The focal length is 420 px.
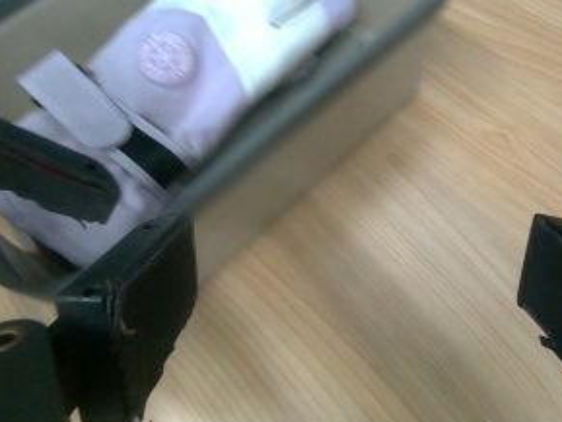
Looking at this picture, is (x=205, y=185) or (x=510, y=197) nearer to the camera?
(x=205, y=185)

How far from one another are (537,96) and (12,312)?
35.4 cm

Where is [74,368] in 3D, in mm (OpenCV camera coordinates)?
(-31, 24, 66)

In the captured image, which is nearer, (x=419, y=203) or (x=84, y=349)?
(x=84, y=349)

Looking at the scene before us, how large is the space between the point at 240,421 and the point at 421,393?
9.3cm

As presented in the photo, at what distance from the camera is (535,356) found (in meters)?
0.20

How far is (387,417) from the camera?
0.668 ft

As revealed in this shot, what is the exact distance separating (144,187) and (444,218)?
0.538 feet

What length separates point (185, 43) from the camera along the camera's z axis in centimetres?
23.1

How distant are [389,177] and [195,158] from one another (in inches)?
4.62

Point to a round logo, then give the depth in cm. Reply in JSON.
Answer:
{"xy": [168, 57], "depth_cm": 22.9}

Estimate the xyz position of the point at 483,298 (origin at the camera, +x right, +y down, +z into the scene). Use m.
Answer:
(0.109, 0.047, 0.218)

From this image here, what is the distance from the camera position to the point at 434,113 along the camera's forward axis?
27.2cm

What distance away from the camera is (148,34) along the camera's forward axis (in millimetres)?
230

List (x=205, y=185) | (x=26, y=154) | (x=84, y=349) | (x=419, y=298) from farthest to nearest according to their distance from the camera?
(x=419, y=298) > (x=205, y=185) > (x=26, y=154) > (x=84, y=349)

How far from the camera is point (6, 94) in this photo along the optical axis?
0.28m

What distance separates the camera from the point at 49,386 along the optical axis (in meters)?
0.05

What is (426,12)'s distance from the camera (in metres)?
0.20
